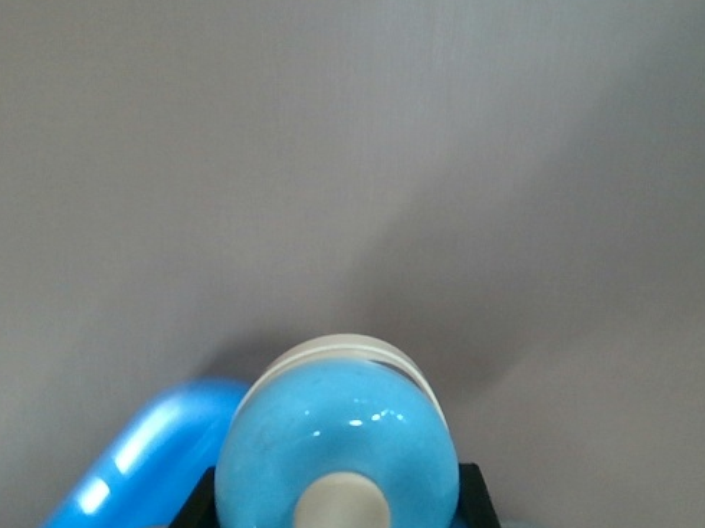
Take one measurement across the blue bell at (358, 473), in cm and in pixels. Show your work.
True span ≈ 5.4 cm
Endpoints: (216, 473), (456, 473)
Span in the image = 456 - 216 = 240 px
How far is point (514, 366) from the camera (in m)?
0.22
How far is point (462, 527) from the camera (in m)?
0.13
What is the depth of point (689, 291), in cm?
22.0
